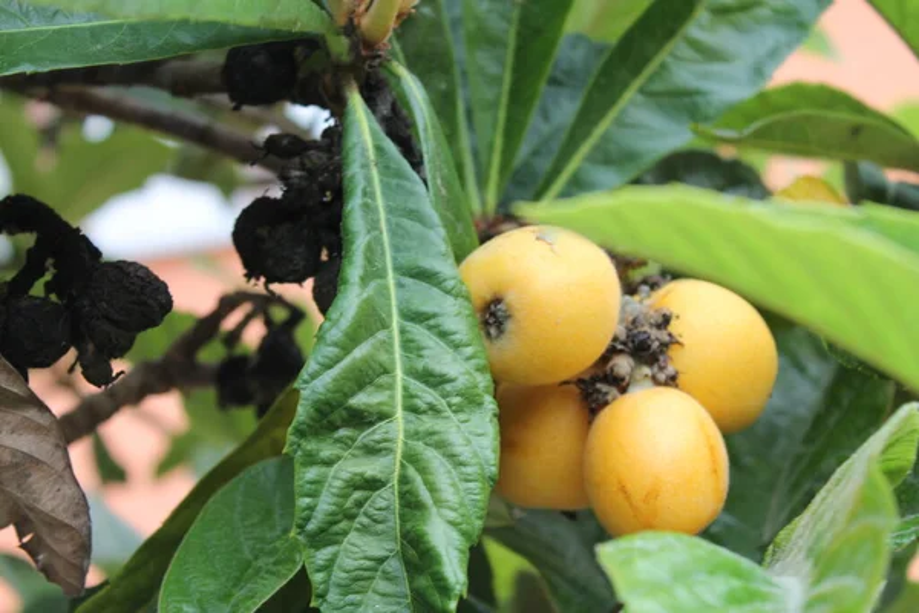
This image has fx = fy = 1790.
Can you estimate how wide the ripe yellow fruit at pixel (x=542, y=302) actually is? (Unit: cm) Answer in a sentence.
The span of the ripe yellow fruit at pixel (x=542, y=302) from edge to edge is 3.7 centimeters.

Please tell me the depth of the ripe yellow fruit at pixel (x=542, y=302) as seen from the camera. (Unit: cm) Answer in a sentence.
Relative to the camera, the ripe yellow fruit at pixel (x=542, y=302) sits at a depth of 42.4 centimeters.

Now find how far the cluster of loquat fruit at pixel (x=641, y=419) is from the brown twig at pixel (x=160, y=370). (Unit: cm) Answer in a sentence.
From the brown twig at pixel (x=160, y=370) to the cluster of loquat fruit at pixel (x=641, y=419) it is 21.3 centimeters.

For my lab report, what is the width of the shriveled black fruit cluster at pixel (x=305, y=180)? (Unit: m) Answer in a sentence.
The shriveled black fruit cluster at pixel (x=305, y=180) is approximately 0.037 meters in width.

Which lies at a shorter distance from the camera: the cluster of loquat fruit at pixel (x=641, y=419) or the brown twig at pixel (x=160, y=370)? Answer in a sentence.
Of the cluster of loquat fruit at pixel (x=641, y=419) and the brown twig at pixel (x=160, y=370), nearest the camera position is the cluster of loquat fruit.

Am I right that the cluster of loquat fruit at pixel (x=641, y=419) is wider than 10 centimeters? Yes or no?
No

